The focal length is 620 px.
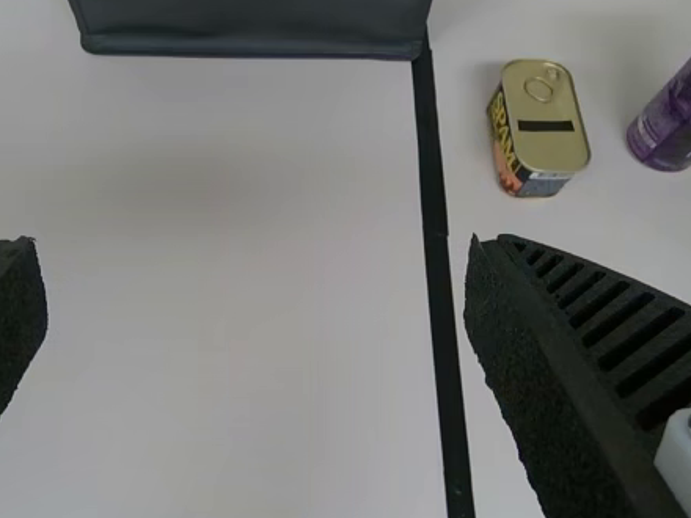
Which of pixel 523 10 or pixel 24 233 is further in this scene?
pixel 523 10

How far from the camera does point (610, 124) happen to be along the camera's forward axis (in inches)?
20.96

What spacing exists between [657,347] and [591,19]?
57.7cm

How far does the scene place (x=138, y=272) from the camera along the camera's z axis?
45.2 centimetres

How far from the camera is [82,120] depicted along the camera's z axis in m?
0.495

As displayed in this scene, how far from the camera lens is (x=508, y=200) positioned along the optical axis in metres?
0.498

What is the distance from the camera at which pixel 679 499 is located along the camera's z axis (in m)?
0.065

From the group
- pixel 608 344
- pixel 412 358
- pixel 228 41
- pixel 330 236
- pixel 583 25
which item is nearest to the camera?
pixel 608 344

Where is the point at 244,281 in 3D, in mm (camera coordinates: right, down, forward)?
(-75, 17, 457)

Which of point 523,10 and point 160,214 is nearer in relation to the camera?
point 160,214

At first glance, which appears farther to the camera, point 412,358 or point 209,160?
point 209,160

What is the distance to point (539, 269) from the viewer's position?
0.338 feet

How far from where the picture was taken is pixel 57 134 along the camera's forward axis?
1.602ft

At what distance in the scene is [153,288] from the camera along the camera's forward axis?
44.9 centimetres

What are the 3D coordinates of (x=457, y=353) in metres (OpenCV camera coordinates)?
(0.079, 0.067, 0.451)

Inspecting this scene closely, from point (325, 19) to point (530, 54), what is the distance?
0.190 m

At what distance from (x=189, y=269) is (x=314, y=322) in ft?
0.334

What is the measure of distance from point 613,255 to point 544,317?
43.5 centimetres

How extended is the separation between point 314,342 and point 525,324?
0.360 m

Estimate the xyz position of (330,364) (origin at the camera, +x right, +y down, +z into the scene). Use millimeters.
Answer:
(-11, 74, 440)

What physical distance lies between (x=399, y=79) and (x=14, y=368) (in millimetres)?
480

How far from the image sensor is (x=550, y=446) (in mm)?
85

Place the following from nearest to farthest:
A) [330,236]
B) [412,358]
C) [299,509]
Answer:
[299,509]
[412,358]
[330,236]
